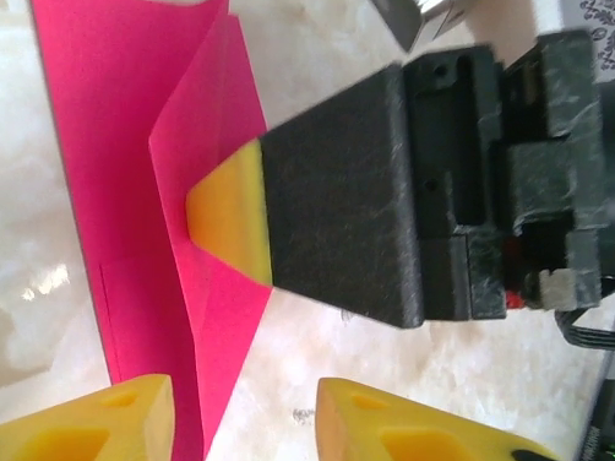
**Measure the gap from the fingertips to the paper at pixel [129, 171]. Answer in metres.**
0.097 m.

